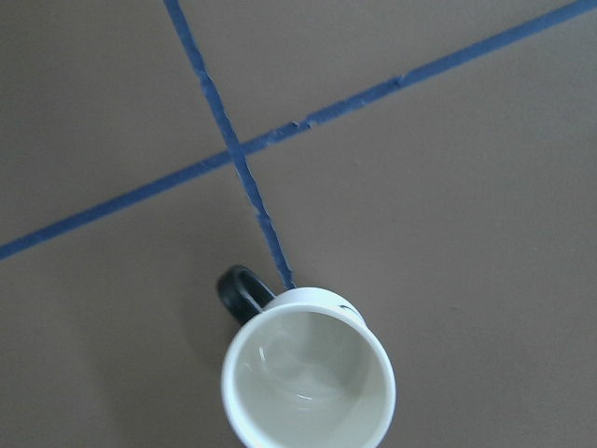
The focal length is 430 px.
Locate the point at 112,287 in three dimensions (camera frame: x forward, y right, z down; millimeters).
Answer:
(331, -142, 47)

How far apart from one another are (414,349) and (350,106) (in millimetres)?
186

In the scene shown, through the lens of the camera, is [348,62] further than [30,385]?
No

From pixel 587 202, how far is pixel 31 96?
42.1cm

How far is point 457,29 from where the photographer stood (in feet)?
1.022

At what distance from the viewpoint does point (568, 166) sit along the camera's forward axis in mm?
312

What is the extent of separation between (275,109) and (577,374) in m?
0.296

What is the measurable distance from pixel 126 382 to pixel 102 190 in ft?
0.486

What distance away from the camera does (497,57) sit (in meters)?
0.311

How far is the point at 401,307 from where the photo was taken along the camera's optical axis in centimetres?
32.2

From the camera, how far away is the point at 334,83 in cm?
31.8

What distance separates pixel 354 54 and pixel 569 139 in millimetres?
167

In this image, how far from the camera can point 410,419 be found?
324 millimetres

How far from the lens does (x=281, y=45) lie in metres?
0.318

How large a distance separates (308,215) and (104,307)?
0.562 ft

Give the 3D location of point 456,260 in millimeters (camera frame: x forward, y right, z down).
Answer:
(319, 116, 26)

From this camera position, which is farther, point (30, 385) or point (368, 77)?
point (30, 385)

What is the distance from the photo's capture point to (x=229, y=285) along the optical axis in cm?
25.9

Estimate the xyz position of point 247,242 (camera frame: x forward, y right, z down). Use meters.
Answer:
(0.326, -0.038, 0.012)

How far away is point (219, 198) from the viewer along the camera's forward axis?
1.067 ft

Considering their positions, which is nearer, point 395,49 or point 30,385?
point 395,49
